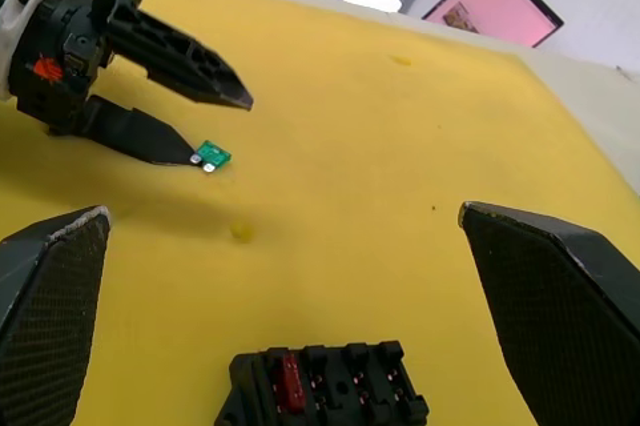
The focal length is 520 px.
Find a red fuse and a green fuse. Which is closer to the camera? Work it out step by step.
Red fuse: pixel (292, 398), depth: about 17.5 cm
Green fuse: pixel (209, 156), depth: about 30.6 cm
Depths: 17.5 < 30.6
Closer: red fuse
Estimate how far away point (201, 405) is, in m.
0.20
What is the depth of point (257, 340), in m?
0.23
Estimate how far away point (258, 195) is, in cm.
29.7
